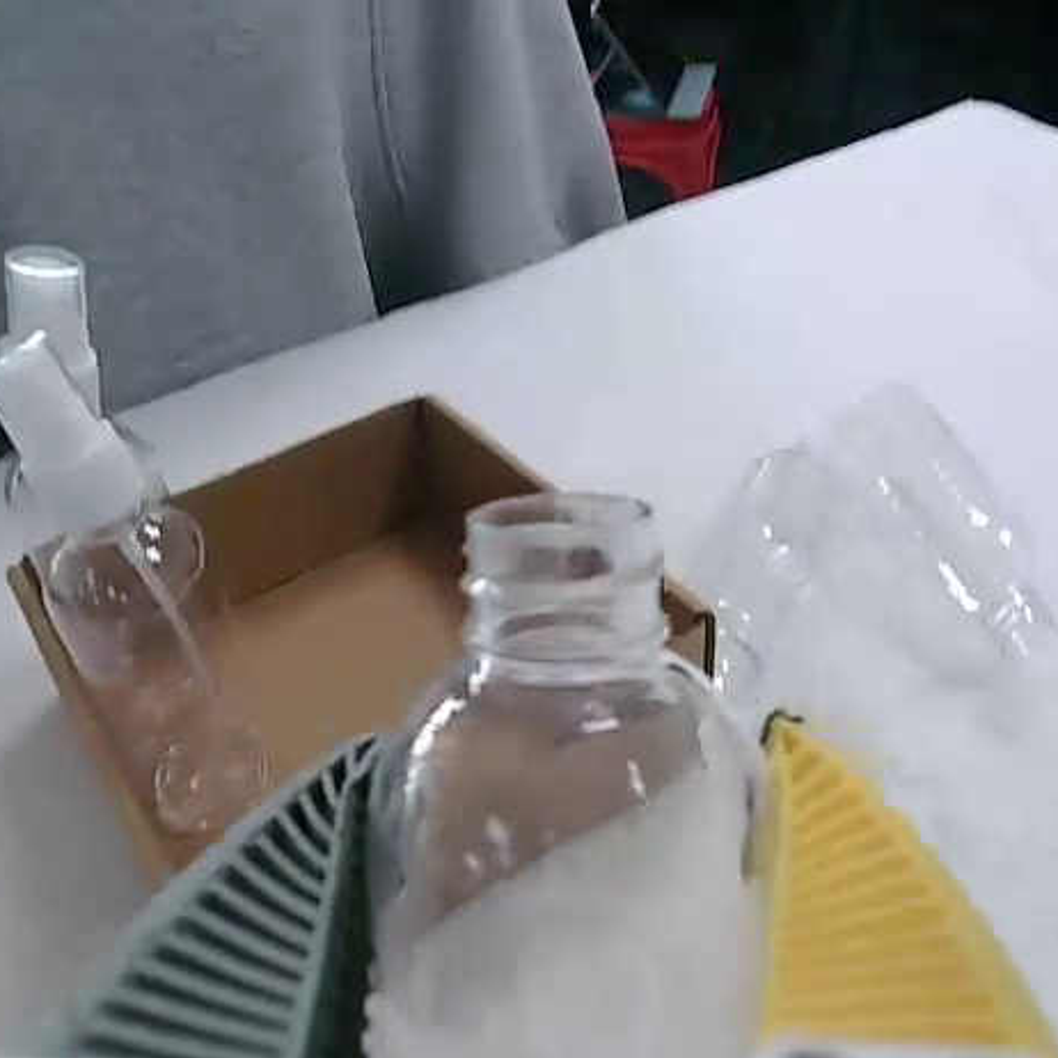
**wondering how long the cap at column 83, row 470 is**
I'd put the cap at column 83, row 470 at 0.051 m.

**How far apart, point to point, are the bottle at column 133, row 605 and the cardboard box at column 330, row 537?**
Close to 0.105 m.

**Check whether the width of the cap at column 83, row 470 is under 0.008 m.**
No

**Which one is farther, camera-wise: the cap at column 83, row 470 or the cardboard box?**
I think the cardboard box.

